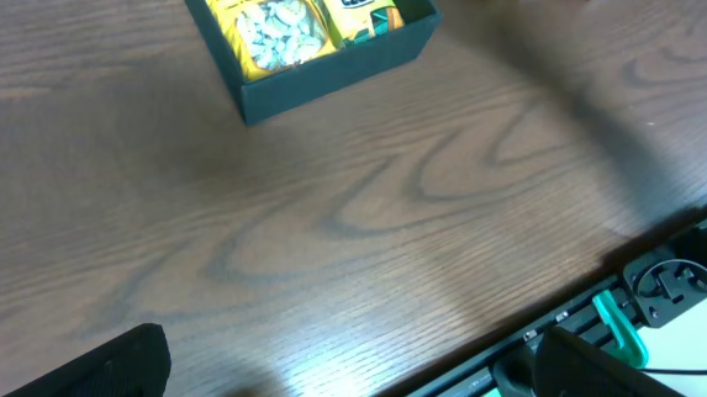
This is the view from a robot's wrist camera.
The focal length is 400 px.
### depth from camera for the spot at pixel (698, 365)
approximately 17 inches

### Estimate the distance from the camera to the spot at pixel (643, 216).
approximately 18 inches

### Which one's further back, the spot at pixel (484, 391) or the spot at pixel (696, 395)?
the spot at pixel (696, 395)

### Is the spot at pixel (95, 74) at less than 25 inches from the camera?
yes

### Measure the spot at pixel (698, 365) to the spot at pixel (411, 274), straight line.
approximately 13 inches

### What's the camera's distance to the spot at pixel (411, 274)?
approximately 16 inches

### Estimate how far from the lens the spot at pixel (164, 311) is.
approximately 14 inches

